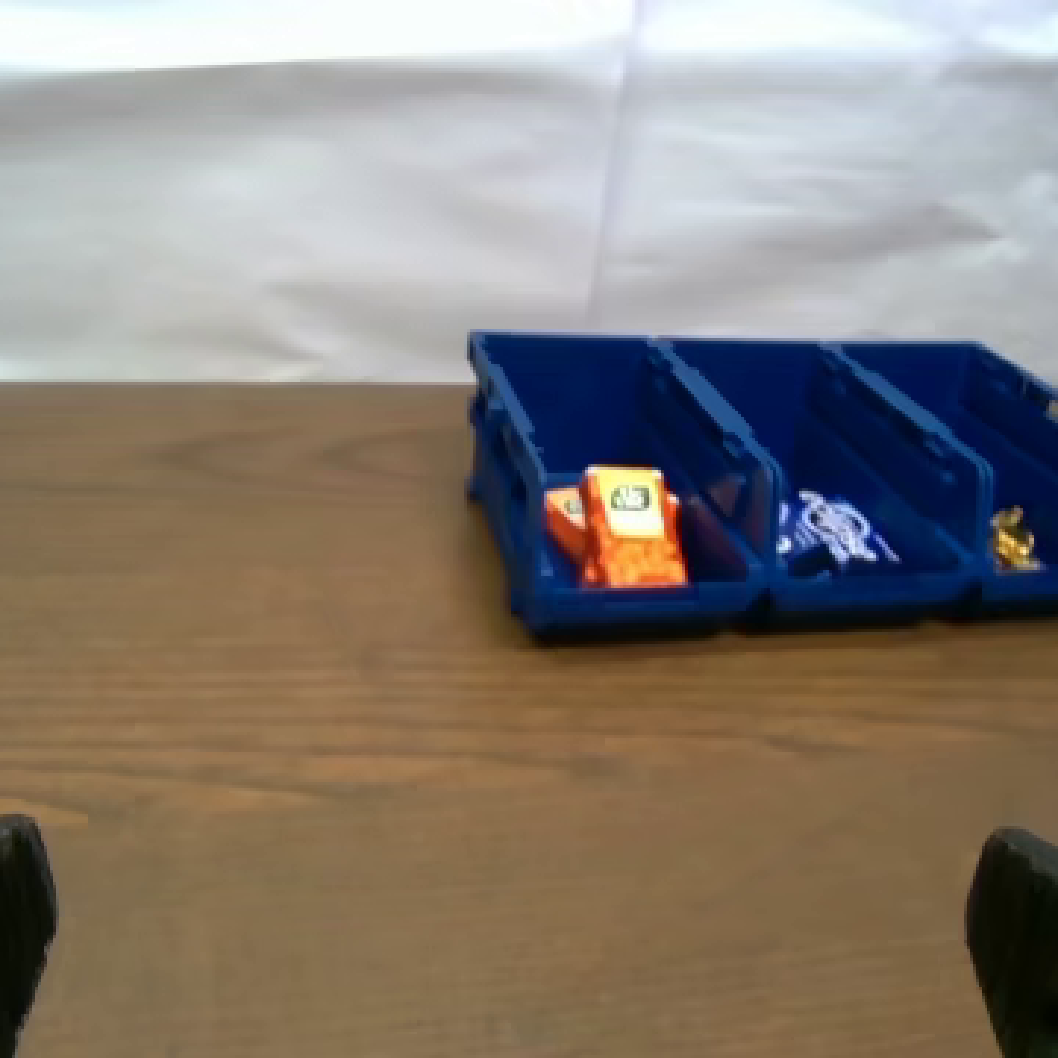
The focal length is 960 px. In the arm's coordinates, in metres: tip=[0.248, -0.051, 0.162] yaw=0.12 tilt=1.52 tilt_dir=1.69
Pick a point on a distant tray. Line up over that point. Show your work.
Distant tray: pixel (498, 483)
Where the gripper would land: below the picture
Offset right in the picture ≈ -0.007 m
Offset up in the picture ≈ 0.327 m
Picture right, in the arm's axes = (cos(yaw), sin(yaw)) = (cos(0.12), sin(0.12)) = (0.993, 0.120)
Picture up, in the arm's axes = (-sin(yaw), cos(yaw)) = (-0.120, 0.993)
Move = offset right * picture right + offset up * picture up = -0.007 * (0.993, 0.120) + 0.327 * (-0.120, 0.993) = (-0.046, 0.324) m
Target = tip + move = (0.248, -0.051) + (-0.046, 0.324) = (0.202, 0.273) m
Length of the move = sqrt((-0.046)^2 + 0.324^2) = 0.327 m
Lined up before the move (within 0.02 m)? 0.327 >= 0.02, so no
